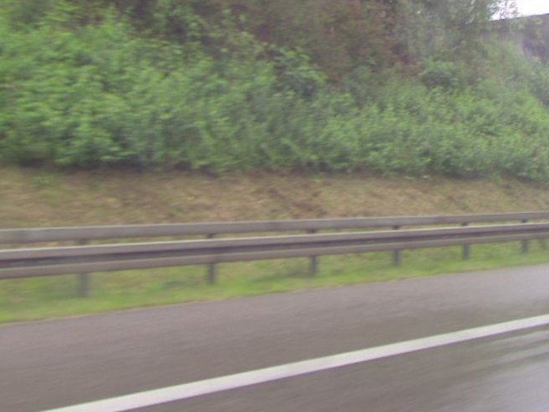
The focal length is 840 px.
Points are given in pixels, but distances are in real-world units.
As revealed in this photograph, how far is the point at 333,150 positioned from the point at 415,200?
2426 mm

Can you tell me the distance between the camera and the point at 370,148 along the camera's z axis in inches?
818

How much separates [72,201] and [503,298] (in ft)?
24.4

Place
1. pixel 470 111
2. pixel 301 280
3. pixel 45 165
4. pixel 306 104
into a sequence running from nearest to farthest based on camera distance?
1. pixel 301 280
2. pixel 45 165
3. pixel 306 104
4. pixel 470 111

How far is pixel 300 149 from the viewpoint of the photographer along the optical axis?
18889mm

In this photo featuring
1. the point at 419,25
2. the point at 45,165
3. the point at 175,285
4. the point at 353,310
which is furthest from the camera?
the point at 419,25

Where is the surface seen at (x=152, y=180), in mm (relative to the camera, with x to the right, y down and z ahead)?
(-2336, -472, 15910)

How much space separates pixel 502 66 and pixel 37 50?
22.4 m

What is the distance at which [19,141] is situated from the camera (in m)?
14.5

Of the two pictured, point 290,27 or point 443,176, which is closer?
point 443,176

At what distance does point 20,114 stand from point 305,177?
6774mm

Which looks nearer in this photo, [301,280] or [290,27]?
[301,280]

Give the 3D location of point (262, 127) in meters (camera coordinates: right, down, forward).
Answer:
(-0.28, -1.67, 18.47)

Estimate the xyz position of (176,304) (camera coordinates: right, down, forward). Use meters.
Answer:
(-1.15, 1.10, 9.80)

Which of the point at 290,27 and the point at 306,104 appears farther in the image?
the point at 290,27

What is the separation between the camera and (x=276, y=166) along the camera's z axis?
18.5 meters

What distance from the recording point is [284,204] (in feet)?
57.7

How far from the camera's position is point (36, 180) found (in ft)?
46.9

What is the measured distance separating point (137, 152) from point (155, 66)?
10.9 feet

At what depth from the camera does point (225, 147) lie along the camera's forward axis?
17.7 meters

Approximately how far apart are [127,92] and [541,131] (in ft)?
63.8

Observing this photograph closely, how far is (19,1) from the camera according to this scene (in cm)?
1874

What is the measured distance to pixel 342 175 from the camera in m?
19.7
